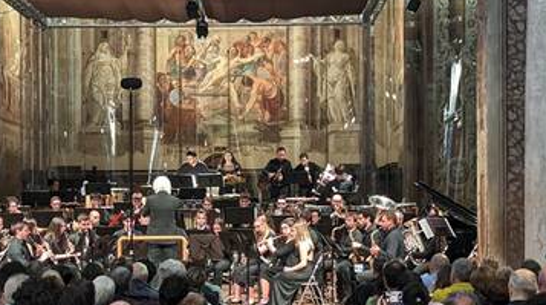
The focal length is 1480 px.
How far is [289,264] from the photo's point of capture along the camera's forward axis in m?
20.4

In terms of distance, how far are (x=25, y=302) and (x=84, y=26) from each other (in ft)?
94.0

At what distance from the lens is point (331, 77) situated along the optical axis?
35.3 meters

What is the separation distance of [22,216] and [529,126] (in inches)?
428

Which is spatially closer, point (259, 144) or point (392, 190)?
point (392, 190)

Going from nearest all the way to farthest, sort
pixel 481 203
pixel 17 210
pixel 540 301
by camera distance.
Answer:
pixel 540 301
pixel 481 203
pixel 17 210

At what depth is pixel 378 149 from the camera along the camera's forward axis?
32678mm

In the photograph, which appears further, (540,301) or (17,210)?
(17,210)

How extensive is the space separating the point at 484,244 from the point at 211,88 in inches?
879

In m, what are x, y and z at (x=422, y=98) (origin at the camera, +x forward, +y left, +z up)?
(26.80, -2.70, 0.96)

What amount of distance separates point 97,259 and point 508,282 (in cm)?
1140

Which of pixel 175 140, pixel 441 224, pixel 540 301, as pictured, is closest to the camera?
pixel 540 301

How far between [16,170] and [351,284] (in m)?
15.4

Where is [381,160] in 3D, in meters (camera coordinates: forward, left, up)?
(32.11, -2.35, -0.17)

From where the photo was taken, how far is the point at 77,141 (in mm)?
35383

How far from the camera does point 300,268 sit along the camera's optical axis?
65.1 feet

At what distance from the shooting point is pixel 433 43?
2613 cm

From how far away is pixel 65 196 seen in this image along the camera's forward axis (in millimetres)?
27881

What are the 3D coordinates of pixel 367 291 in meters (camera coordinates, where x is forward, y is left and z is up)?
(13.36, -0.86, -1.26)

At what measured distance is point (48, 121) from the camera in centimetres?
3497

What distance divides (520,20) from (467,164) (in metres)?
10.2

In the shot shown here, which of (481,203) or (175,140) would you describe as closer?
(481,203)

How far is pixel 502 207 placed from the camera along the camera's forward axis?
13.8 meters
